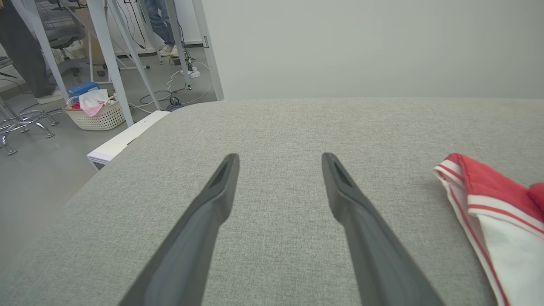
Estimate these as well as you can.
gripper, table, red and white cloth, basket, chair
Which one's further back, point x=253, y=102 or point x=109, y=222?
point x=253, y=102
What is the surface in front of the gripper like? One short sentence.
It is a flat, grey, fabric-like tabletop.
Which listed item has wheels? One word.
Chair
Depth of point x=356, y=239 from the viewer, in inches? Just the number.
3
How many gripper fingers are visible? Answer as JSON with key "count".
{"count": 2}
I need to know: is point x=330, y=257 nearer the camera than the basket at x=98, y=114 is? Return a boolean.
true
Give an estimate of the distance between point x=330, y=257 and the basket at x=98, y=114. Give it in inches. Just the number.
55
